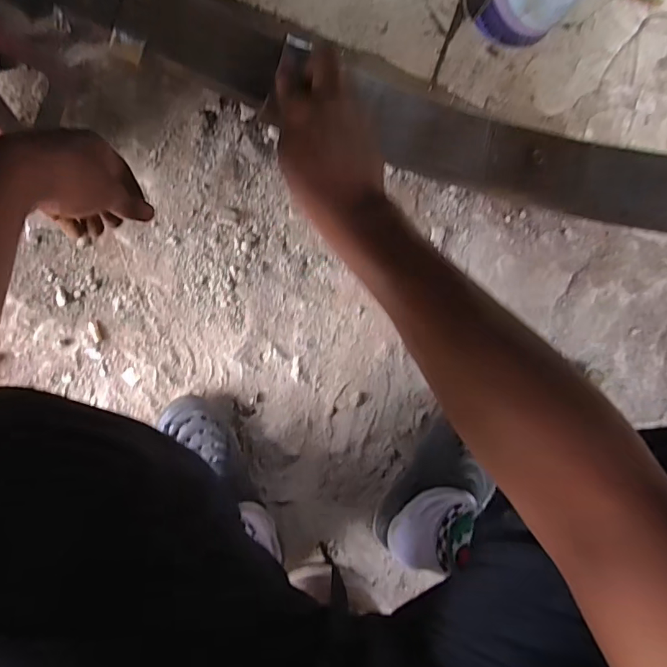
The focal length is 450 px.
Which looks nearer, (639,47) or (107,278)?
(107,278)

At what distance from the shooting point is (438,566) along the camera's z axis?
0.549 metres

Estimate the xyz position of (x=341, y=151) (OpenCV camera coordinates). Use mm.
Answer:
(4, -136, 333)

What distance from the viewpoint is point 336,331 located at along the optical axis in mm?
657

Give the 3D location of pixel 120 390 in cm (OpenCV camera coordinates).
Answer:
(-30.1, 8.1, 60.7)

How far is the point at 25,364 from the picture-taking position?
0.584 metres

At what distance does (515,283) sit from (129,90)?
2.023 ft

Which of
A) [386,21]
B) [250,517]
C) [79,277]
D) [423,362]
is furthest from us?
[386,21]

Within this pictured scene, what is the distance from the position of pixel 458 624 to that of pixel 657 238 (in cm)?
62.6

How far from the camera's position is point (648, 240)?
729 mm

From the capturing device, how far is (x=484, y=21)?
0.679m

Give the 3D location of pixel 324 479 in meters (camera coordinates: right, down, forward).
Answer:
(-0.018, 0.207, 0.659)

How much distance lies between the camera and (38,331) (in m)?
0.586

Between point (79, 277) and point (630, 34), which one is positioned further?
point (630, 34)

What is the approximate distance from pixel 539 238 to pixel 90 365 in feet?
2.209

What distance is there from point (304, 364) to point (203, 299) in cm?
17.3

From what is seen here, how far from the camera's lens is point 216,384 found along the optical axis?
63.0 centimetres

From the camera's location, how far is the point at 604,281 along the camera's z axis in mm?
706

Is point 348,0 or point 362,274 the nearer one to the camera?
point 362,274

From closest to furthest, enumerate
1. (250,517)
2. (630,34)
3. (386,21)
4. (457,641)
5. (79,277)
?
(457,641)
(250,517)
(79,277)
(386,21)
(630,34)

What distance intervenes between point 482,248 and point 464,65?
28.3 centimetres

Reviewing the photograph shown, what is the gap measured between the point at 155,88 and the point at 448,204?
1.484 ft

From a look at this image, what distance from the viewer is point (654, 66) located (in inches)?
29.42
